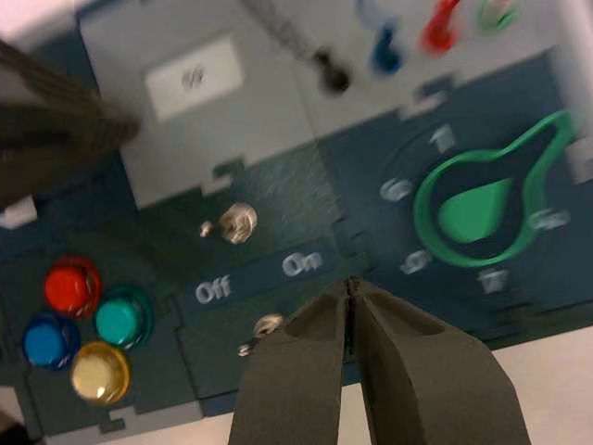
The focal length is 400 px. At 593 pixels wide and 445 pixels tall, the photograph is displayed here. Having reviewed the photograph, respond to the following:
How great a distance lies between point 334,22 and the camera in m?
0.172

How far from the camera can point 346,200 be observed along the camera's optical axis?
0.575 feet

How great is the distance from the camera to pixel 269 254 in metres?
0.186

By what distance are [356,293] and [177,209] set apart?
114mm

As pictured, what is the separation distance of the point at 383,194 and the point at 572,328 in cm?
9.5

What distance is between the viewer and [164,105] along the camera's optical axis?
0.198 metres

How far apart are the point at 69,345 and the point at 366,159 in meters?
0.181

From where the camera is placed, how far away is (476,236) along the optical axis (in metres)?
0.141

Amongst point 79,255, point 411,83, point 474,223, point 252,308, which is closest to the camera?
point 474,223

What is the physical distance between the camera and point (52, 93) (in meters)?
0.152

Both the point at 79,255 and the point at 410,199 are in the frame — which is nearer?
the point at 410,199

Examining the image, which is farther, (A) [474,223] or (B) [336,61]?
(B) [336,61]

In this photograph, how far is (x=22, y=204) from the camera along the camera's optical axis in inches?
8.47

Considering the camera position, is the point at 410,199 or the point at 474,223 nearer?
the point at 474,223

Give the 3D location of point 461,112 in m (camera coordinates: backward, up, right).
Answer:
(-0.160, 0.046, 0.069)

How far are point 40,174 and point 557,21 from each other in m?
0.214

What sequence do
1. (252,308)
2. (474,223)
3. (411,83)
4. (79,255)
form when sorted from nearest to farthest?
1. (474,223)
2. (411,83)
3. (252,308)
4. (79,255)

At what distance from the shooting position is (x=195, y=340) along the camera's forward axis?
0.652 feet

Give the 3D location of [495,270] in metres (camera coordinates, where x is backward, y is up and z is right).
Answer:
(-0.160, -0.020, 0.084)

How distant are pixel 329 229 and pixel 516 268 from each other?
8.1cm

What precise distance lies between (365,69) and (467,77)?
1.69 inches

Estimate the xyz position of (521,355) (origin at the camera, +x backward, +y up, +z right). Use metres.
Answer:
(-0.161, -0.057, 0.096)

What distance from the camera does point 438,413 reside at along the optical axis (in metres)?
0.068
